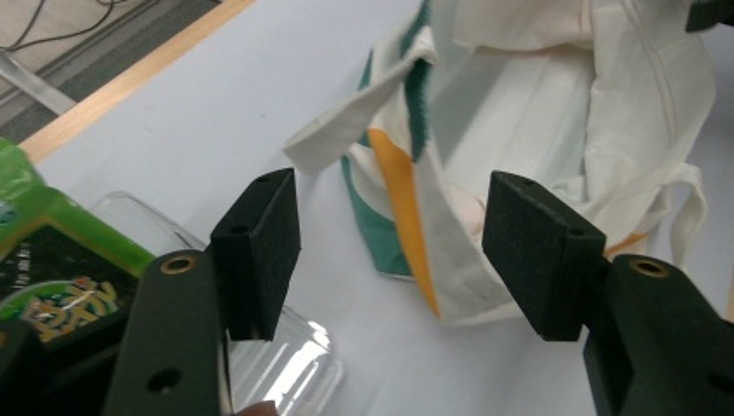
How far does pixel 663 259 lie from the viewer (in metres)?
0.263

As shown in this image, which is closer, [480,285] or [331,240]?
[480,285]

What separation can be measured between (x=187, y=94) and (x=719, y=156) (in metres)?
0.468

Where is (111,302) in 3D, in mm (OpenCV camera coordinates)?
(-133, 49, 194)

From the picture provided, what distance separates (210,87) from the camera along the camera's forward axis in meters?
0.362

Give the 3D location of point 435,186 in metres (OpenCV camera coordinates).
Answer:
(0.029, -0.009, 0.161)

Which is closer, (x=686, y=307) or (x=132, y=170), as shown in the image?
(x=686, y=307)

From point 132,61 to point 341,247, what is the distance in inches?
58.89

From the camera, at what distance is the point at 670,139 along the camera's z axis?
24.5 cm

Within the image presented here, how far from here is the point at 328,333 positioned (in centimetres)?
24.1

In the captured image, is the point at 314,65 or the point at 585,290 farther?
the point at 314,65

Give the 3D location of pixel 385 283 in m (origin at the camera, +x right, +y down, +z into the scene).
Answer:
(0.012, 0.051, 0.257)

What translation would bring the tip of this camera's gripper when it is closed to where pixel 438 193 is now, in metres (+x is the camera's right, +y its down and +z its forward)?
(0.021, -0.008, 0.048)

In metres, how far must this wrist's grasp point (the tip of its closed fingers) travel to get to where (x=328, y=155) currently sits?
0.109

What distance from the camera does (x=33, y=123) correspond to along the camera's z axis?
1210mm

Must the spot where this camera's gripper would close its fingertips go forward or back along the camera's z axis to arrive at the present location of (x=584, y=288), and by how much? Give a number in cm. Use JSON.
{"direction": "back", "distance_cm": 3.3}

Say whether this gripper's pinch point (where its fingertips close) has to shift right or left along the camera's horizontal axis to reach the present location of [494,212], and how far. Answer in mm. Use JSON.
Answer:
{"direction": "right", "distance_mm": 28}

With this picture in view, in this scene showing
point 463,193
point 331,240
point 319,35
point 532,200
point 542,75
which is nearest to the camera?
point 532,200

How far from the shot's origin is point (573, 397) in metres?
0.218

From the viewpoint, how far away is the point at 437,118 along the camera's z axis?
32.8 cm

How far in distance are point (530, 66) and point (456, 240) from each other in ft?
0.910

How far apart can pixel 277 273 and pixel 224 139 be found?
27.0 cm

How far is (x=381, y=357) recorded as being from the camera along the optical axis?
23.3 cm

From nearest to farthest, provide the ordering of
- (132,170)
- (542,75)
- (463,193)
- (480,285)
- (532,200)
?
(532,200) → (480,285) → (463,193) → (132,170) → (542,75)

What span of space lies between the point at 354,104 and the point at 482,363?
170 mm

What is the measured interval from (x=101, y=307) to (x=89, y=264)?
2.4cm

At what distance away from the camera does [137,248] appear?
198mm
